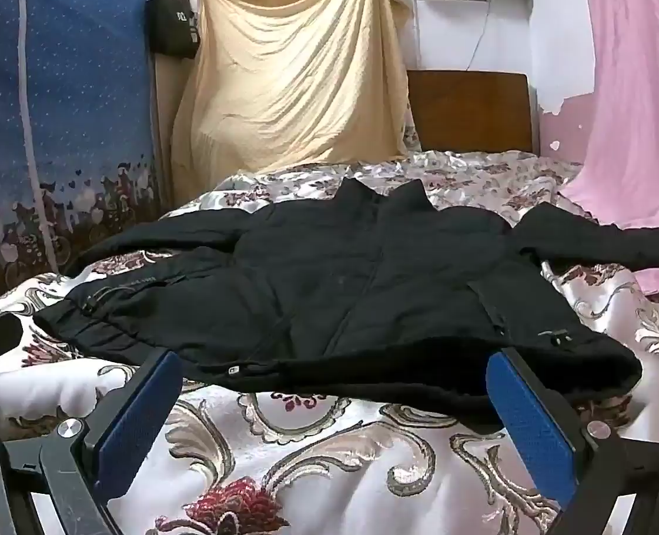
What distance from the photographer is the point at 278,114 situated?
1481 mm

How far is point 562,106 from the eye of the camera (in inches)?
55.51

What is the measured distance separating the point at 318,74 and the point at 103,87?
964 mm

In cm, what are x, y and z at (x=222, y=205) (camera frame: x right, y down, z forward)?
(-24.6, -14.1, 80.1)

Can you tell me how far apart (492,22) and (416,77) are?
2.004 ft

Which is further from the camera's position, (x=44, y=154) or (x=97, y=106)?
(x=97, y=106)

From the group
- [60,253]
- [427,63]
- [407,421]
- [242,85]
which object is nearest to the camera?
[407,421]

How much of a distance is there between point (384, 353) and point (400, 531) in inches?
3.99

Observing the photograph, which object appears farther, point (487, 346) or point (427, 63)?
point (427, 63)

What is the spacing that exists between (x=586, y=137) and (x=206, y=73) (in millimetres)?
1801

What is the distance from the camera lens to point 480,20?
61.74 inches

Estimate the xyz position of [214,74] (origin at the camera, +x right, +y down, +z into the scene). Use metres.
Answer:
(-0.564, -0.933, 1.533)

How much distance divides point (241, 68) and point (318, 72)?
38.9cm

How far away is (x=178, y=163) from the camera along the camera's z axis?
150.5 centimetres

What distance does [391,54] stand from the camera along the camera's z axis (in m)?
1.643

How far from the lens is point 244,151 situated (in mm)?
1431

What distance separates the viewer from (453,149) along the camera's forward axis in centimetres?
176.9

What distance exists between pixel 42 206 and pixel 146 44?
2.965 ft

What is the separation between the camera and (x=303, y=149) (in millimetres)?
1455

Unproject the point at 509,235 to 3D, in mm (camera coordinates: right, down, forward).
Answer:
(258, -43, 475)

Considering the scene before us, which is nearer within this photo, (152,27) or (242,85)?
(152,27)

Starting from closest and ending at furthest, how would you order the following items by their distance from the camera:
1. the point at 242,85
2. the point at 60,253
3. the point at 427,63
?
the point at 60,253 < the point at 242,85 < the point at 427,63

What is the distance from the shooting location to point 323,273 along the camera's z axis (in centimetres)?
40.7
